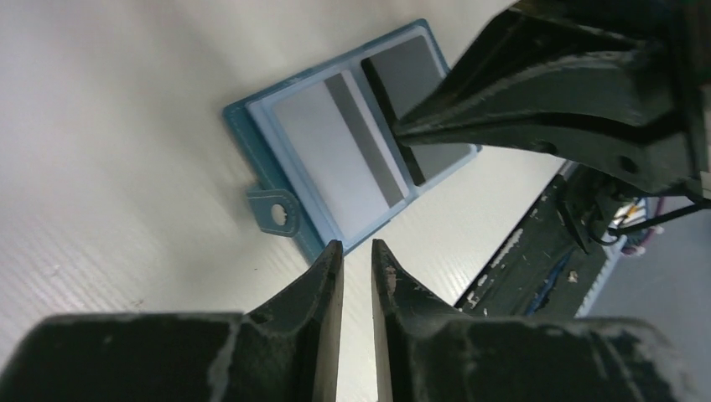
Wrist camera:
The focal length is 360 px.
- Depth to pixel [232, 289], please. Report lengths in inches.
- Around 7 in.
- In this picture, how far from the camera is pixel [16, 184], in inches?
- Around 6 in.
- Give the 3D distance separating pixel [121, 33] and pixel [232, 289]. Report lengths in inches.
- Around 5 in.
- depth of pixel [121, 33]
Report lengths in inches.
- Around 6 in.
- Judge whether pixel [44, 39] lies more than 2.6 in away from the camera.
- Yep.
